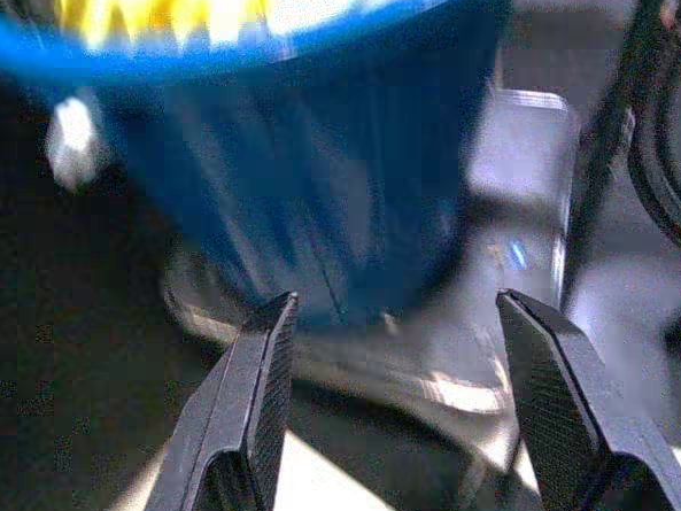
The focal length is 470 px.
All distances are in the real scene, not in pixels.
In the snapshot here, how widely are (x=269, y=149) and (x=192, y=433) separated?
172mm

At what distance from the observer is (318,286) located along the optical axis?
0.342 m

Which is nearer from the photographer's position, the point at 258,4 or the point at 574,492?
the point at 574,492

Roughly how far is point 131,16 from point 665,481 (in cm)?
27.5

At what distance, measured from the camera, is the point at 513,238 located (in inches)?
17.05

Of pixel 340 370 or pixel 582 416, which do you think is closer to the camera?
pixel 582 416

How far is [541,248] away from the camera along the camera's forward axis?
0.424 m

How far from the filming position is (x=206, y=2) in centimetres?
22.6

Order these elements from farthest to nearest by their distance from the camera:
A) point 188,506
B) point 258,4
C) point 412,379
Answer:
point 412,379
point 258,4
point 188,506

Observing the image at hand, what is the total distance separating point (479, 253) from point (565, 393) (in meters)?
0.366

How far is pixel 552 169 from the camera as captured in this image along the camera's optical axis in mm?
468

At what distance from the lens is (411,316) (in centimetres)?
40.6

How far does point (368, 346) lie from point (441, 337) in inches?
2.46

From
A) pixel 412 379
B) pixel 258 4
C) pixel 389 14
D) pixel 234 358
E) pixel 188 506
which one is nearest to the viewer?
pixel 188 506

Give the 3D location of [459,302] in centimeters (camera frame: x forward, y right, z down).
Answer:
(40.7, 10.5, 4.1)

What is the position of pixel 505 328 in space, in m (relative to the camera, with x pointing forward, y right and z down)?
(0.108, 0.039, 0.017)

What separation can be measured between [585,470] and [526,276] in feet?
1.191

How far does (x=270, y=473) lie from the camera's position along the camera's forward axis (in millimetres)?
81

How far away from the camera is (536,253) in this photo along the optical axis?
422 mm

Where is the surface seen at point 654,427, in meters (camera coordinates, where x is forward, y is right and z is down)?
(0.070, 0.047, 0.026)

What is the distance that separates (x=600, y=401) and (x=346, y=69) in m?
0.157

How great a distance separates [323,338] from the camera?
40.7cm

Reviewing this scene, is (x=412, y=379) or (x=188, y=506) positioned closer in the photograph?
(x=188, y=506)
